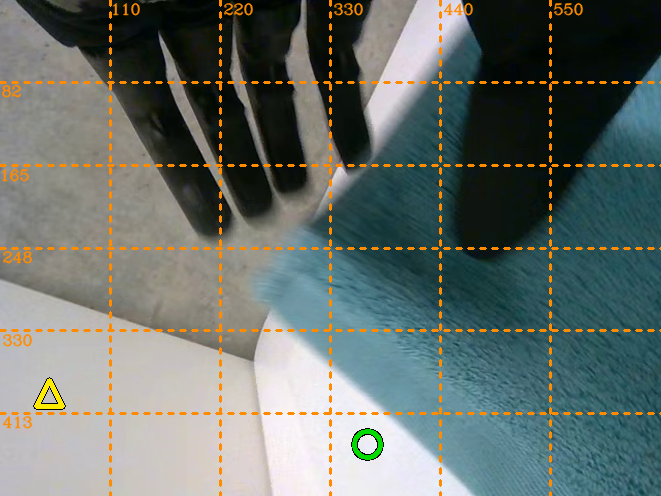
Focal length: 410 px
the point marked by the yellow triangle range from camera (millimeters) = 327
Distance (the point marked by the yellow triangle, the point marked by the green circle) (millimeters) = 267
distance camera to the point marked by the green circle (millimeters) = 236
